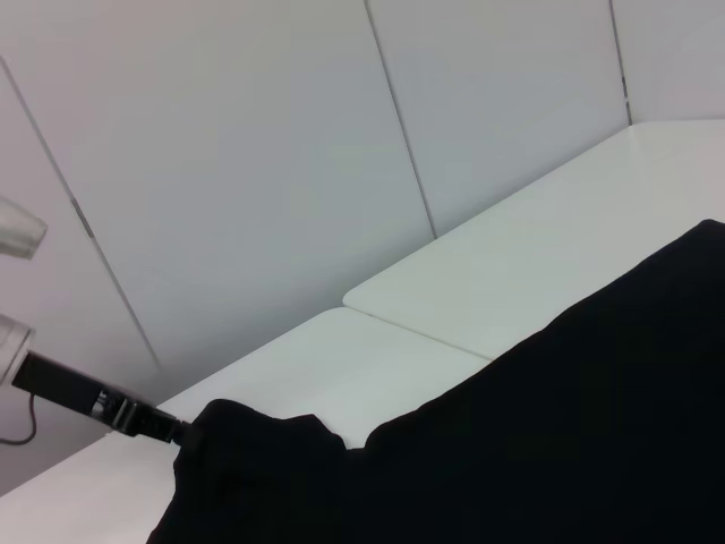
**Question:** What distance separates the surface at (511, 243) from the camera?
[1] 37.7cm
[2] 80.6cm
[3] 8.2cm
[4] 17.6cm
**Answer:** 2

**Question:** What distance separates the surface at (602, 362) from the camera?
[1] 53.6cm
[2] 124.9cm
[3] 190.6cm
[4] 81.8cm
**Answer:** 1

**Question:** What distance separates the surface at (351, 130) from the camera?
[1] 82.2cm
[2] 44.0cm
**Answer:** 1

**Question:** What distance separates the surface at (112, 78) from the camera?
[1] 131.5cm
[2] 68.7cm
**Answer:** 2

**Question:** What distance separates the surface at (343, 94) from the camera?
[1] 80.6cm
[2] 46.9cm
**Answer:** 1

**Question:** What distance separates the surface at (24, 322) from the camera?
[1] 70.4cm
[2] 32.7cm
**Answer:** 1

